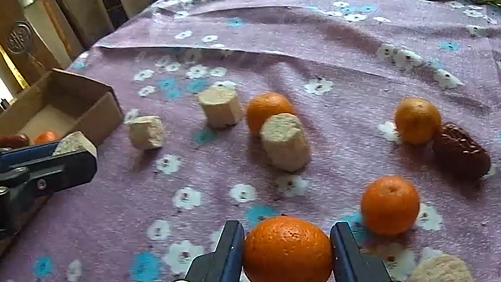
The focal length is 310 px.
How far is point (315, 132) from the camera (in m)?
0.229
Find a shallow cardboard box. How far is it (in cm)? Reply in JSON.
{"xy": [66, 102], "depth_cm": 33.8}
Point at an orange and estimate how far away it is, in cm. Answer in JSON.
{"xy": [287, 253], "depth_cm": 10.3}
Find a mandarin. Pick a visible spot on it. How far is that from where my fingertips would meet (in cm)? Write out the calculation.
Where the fingertips would meet: at (286, 234), depth ≈ 12.9 cm
Mandarin: at (264, 104), depth ≈ 21.8 cm
Ahead = object depth - fingertip depth = 21.8 - 12.9 = 8.9 cm
Right of the fingertips ≈ -1.5 cm
Down from the fingertips ≈ -6.8 cm
Distance = √(ahead² + right² + down²) = √(8.9² + (-1.5)² + (-6.8)²) = 11.3 cm
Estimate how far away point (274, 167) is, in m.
0.215
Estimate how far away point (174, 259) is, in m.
0.177
